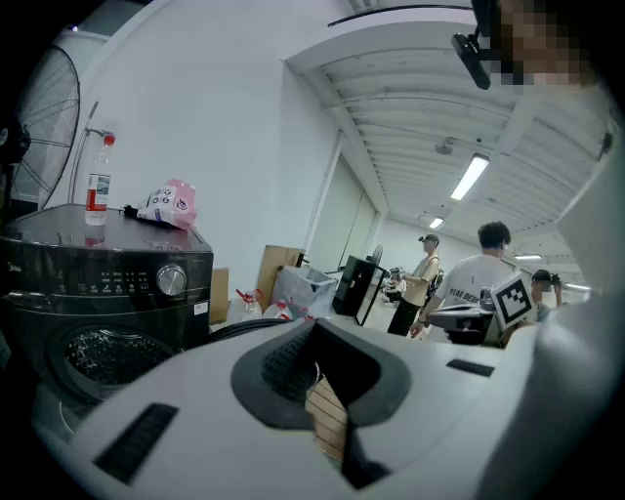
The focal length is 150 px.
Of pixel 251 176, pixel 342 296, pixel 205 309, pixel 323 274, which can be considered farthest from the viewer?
pixel 342 296

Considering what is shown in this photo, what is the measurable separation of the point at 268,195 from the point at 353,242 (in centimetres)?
272.4

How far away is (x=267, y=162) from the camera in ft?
3.665

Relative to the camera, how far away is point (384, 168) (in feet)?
8.706

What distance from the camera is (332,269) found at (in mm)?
2969

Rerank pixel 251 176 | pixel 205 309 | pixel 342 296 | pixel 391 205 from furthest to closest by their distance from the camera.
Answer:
1. pixel 391 205
2. pixel 342 296
3. pixel 251 176
4. pixel 205 309

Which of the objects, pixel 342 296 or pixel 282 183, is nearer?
pixel 282 183

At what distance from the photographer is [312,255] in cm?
217.0

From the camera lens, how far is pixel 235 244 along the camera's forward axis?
1117 mm

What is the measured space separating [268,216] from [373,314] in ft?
9.202

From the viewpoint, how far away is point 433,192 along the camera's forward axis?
2.640m

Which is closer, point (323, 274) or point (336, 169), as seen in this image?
point (323, 274)

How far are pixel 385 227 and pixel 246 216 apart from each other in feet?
16.341

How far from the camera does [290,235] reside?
1.651m

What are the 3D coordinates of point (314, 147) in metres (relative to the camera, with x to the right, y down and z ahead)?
(0.011, -1.176, 1.509)

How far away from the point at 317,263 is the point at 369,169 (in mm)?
2202

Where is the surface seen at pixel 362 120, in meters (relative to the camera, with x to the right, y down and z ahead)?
(0.687, -1.820, 1.629)

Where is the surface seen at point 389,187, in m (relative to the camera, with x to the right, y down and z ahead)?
(1.930, -1.581, 3.392)

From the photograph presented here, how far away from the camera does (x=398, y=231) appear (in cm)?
473.5

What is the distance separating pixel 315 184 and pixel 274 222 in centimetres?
76.3

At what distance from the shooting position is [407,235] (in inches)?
180.58

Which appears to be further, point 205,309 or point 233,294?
point 233,294

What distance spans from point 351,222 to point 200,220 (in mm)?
2776
